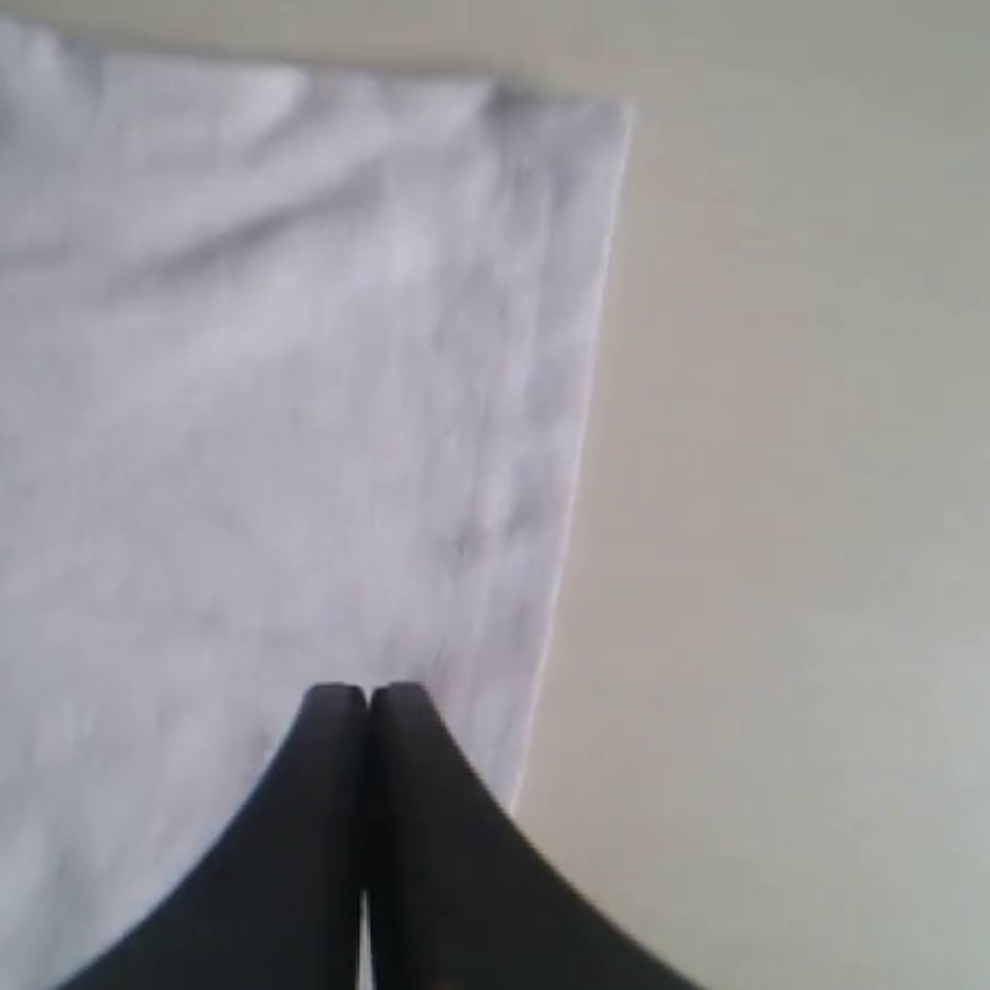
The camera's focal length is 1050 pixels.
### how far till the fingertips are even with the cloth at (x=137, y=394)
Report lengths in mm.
Roughly 97 mm ahead of the tips.

